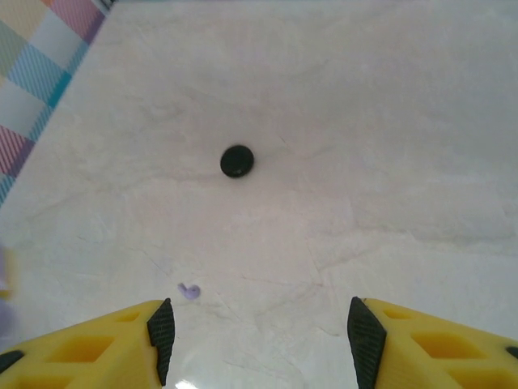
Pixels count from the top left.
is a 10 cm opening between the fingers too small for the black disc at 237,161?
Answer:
nope
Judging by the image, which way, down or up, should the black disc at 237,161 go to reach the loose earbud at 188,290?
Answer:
down
